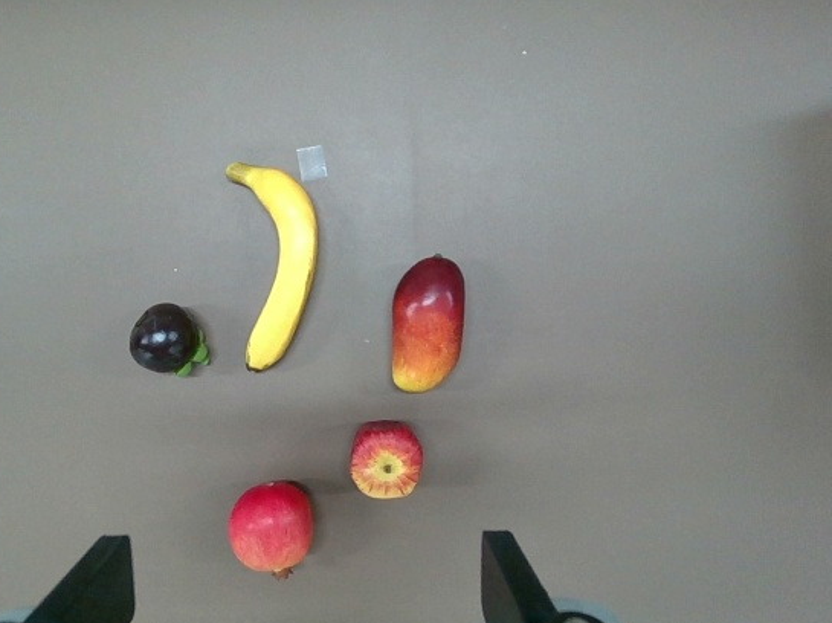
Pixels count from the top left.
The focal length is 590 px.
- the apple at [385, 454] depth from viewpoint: 50.7 centimetres
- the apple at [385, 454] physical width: 6.1 centimetres
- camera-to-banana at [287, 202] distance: 51.8 centimetres
